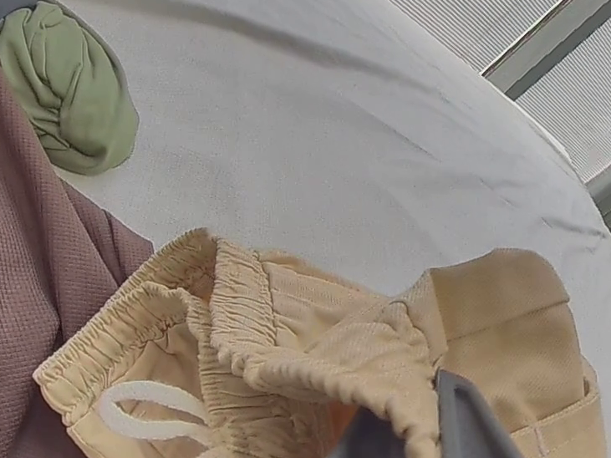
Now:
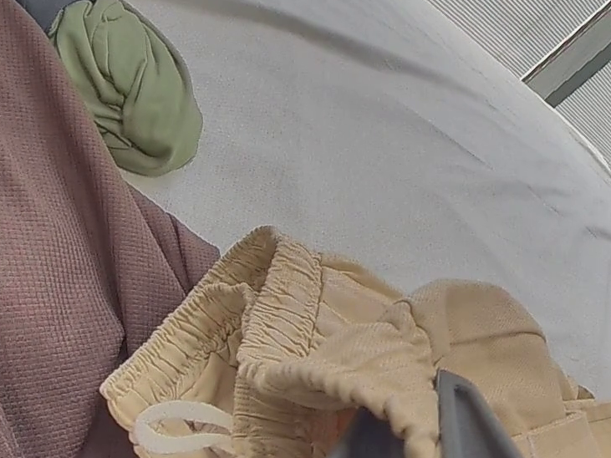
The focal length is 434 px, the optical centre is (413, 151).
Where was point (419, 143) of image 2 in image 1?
[364, 138]
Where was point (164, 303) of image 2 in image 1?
[97, 293]
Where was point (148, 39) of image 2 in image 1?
[85, 44]
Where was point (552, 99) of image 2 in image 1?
[512, 92]
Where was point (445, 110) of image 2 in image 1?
[395, 105]
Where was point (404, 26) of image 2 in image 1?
[356, 22]
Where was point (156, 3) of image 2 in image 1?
[99, 8]
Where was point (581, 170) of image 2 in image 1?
[539, 162]
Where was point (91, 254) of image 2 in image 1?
[29, 248]
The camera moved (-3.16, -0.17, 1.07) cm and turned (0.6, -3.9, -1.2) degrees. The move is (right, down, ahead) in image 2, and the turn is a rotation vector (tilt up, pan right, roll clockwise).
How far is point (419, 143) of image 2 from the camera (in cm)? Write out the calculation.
Match in image 1: (364, 138)
Lens distortion: small
Without the rotation = (364, 138) rotated by (-0.6, 3.9, 1.2) degrees = (394, 142)
Shift in x = 394 - 419 = -25 px
Pixels from centre = 394 - 413 = -19 px
Depth = (focal length * move right - pixels from centre * move ahead) / shift = (434 * (-3.16) - (-19) * 1.07) / (-25) = (-1371.44 - (-20.33)) / (-25) = -1351.11 / (-25) = 54.0 cm
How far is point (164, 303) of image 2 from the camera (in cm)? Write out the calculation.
Match in image 1: (97, 293)
Lens distortion: too large to triangulate
Depth by eye ~ 18.9 cm
